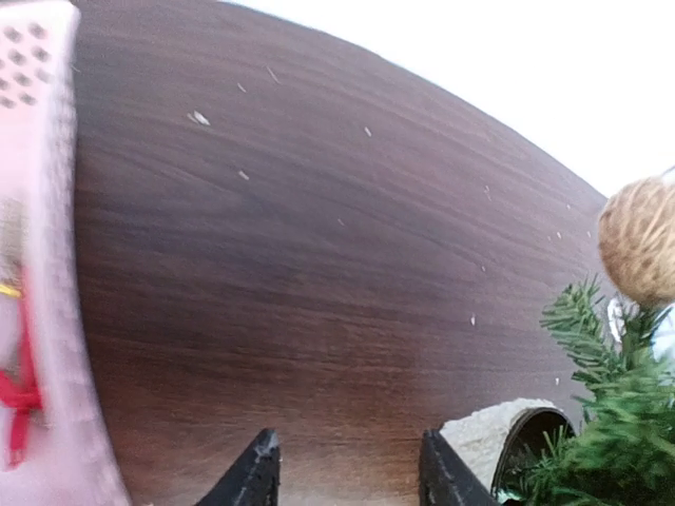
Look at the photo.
Query: In the wrist camera image, does the gripper need to move up or down to point straight at the twine ball seen at (636, 232)?
Result: up
Query: Test item: indicate whether the twine ball seen at (636, 232) is located left or right of the gripper.
Result: right
Query: Along the line the hand is pointing, how far ahead of the fingertips does the twine ball seen at (636, 232) lie? (in centimeters) No need to be exact.
Result: 4
